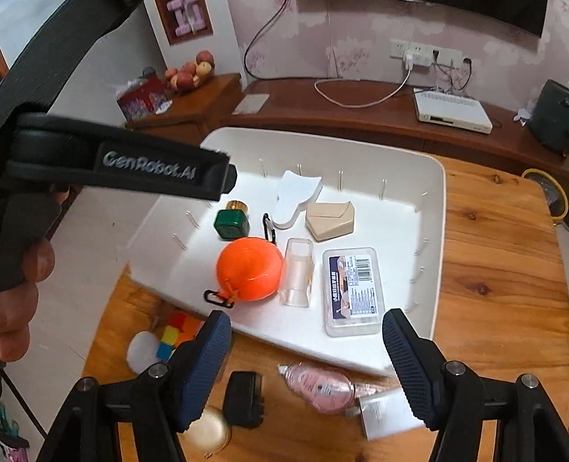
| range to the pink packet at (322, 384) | 22.7 centimeters |
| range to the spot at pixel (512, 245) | 28.1 centimeters |
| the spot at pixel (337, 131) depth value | 102.8 centimeters |
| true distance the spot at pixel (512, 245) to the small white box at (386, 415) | 28.4 centimeters |
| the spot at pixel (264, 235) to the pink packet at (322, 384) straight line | 19.7 centimeters |
